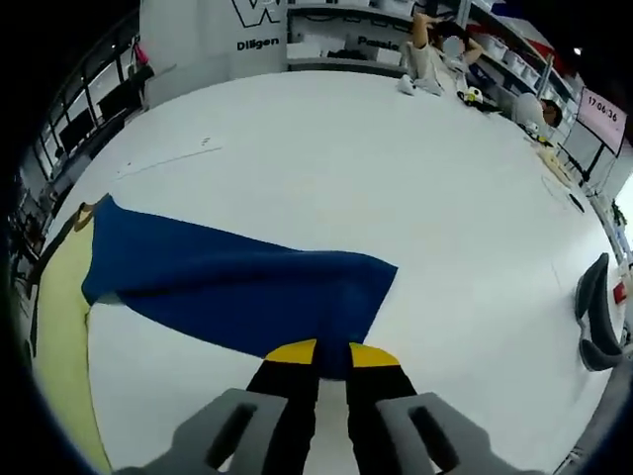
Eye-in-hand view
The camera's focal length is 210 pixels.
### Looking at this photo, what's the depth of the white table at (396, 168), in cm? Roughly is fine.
about 22 centimetres

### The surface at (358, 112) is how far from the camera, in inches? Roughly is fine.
about 12 inches

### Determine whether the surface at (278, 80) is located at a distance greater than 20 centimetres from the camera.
yes

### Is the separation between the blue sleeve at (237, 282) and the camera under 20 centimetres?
yes

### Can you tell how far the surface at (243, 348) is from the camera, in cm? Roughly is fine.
about 12 centimetres

